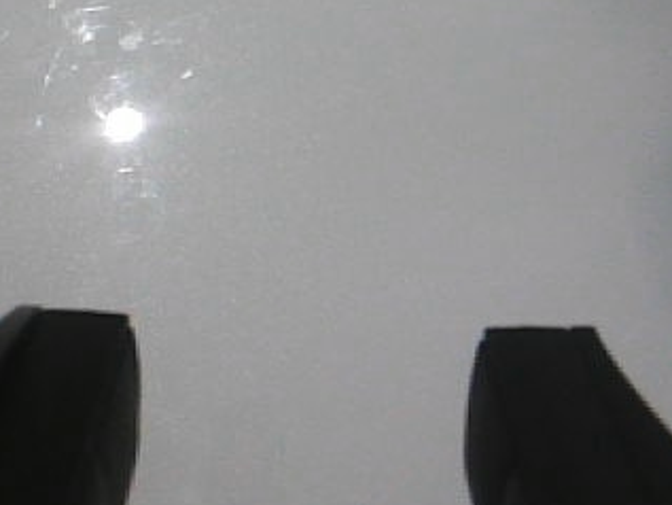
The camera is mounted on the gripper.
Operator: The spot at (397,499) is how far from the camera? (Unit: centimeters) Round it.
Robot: 34 centimeters
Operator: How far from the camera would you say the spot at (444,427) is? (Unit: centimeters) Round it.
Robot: 35 centimeters
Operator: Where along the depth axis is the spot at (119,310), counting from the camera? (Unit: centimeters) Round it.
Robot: 35 centimeters
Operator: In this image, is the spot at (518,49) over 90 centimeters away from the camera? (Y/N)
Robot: N
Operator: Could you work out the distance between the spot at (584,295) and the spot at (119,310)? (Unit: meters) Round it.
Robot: 0.16 meters
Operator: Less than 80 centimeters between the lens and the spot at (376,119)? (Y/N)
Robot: Y
